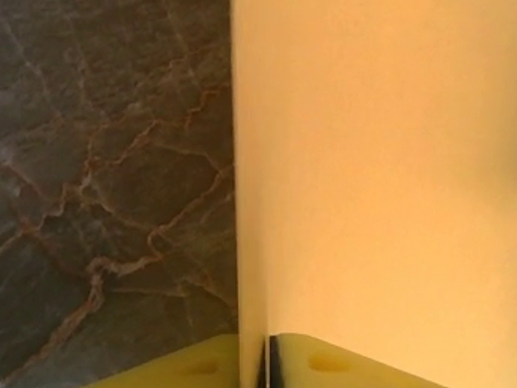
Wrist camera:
gap fingertips the sheet at x=397, y=126 (millimeters): 74
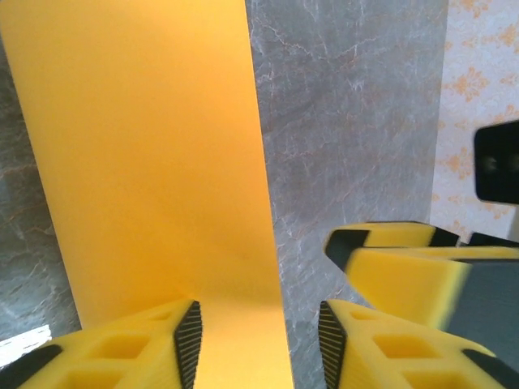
gap fingertips the paper at x=154, y=162 (millimeters): 54
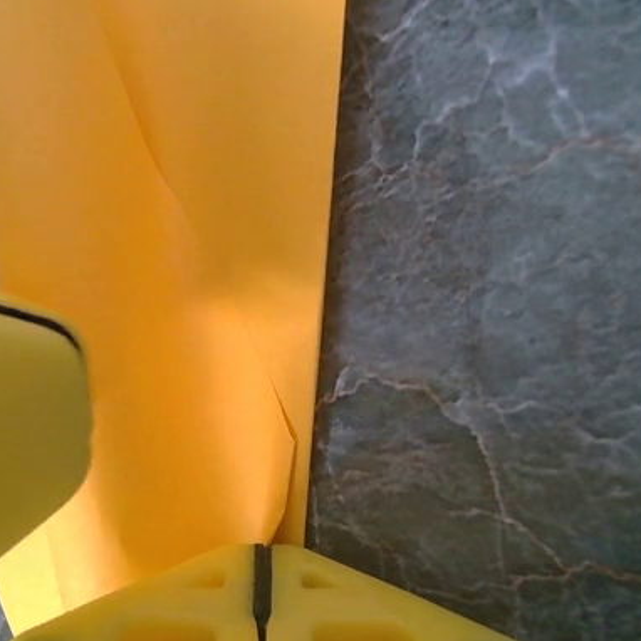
gap fingertips the paper at x=212, y=185 (millimeters): 55
